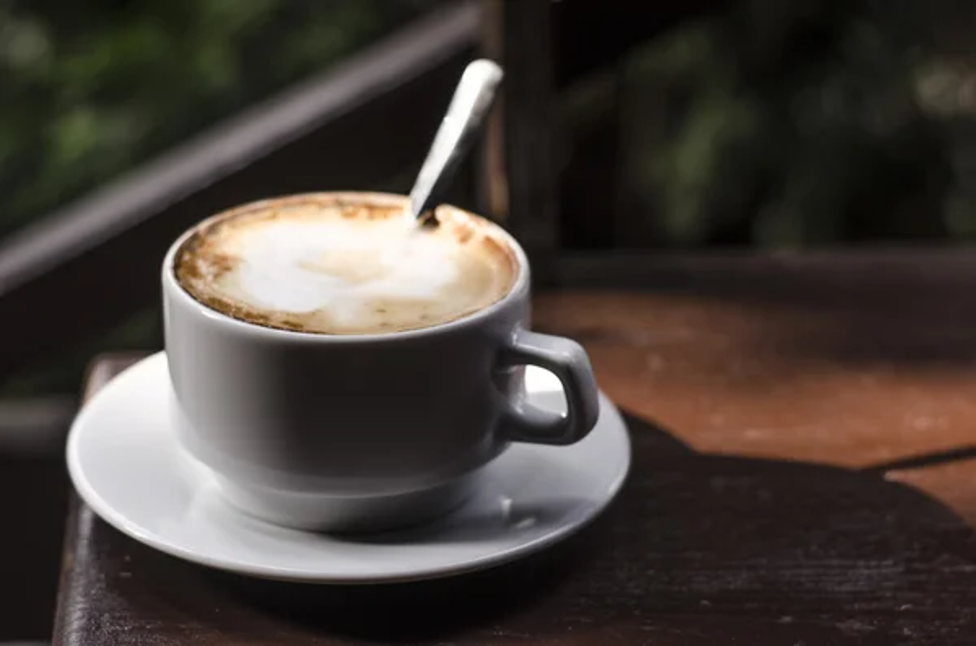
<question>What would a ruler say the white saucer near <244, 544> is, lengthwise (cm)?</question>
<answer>13.5 centimetres</answer>
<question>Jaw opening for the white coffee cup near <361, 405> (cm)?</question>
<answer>8.3 centimetres</answer>
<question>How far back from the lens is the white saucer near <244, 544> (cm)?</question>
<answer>52.6 centimetres</answer>
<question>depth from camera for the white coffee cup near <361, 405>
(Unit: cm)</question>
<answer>51.3 centimetres</answer>
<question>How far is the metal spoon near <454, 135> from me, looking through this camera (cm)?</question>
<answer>57.5 centimetres</answer>
